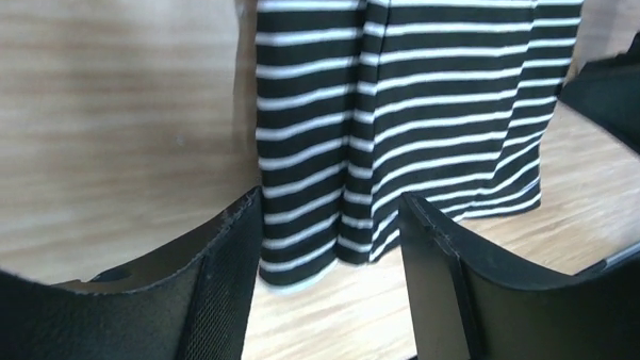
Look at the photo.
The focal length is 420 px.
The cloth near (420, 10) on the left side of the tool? no
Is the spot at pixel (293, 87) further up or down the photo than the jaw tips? up
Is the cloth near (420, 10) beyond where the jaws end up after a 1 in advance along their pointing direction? yes
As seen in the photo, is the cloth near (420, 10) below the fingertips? no
